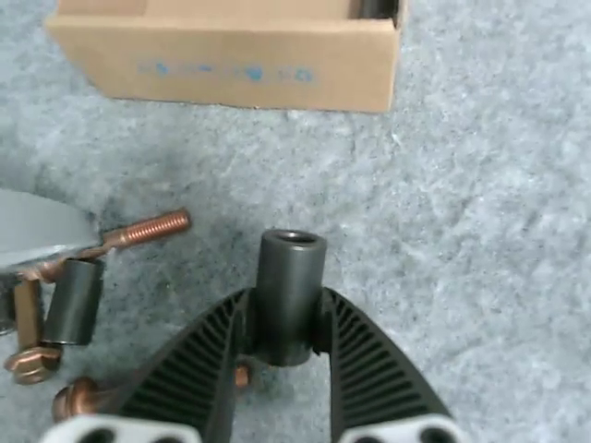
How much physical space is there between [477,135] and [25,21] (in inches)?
10.97

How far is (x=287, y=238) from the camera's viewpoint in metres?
0.130

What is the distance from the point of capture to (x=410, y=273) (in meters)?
0.168

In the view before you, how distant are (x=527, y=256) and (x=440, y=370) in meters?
0.057

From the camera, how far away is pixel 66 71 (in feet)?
0.778

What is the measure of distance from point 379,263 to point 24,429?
160mm

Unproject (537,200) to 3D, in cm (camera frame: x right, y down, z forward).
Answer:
(9.5, -0.9, 17.2)

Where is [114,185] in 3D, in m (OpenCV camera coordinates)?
(-0.094, -0.018, 0.204)

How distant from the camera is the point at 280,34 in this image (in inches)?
6.34

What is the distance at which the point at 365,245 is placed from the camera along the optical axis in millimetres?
175

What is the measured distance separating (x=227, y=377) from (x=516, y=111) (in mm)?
169

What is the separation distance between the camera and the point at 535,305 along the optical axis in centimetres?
15.7

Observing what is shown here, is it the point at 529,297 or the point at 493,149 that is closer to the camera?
the point at 529,297

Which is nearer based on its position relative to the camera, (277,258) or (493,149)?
(277,258)

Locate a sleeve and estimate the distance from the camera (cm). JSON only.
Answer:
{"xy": [291, 268], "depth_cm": 11.7}

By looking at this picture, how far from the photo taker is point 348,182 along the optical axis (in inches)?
7.37

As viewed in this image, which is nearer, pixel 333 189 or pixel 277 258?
pixel 277 258

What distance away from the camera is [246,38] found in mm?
165
